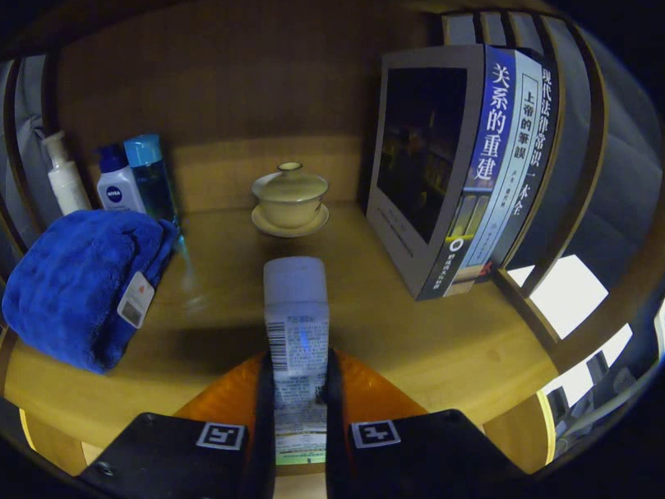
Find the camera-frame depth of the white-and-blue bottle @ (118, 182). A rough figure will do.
23 cm

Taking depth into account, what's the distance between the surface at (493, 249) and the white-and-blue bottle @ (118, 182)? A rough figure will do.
41 cm

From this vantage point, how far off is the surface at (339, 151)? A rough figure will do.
35 cm

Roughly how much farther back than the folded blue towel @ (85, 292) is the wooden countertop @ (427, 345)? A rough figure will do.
7 cm

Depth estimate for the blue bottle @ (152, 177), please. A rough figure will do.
25 cm

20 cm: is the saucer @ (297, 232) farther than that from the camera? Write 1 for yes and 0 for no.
1

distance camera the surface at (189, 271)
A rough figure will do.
25 cm

